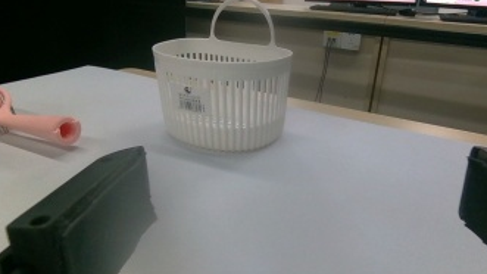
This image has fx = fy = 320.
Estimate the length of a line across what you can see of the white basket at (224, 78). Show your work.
True size ~ 14.4 cm
Opposite edges: (160, 87), (290, 65)
Size in pixels = sqrt((290 - 160)**2 + (87 - 65)**2) = 132 px
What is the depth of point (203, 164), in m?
0.328
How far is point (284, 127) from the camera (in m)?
0.419
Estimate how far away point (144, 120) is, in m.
0.426
